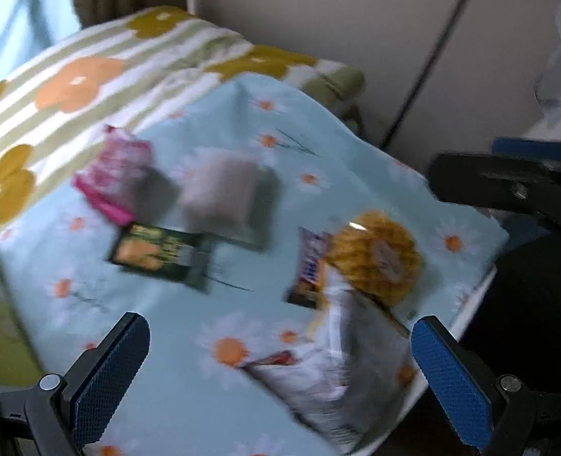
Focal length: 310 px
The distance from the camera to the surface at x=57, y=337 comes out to 22.7 centimeters.
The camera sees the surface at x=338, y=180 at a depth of 34.2 centimeters.
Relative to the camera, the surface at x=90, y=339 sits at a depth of 23.3 centimeters.
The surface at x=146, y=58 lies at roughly 75.5 centimeters from the camera.
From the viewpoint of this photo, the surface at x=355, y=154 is 32.7 centimeters away.
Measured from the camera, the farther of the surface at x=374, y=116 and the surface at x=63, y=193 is the surface at x=374, y=116.
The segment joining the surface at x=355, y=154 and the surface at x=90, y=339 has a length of 32.7 centimeters.
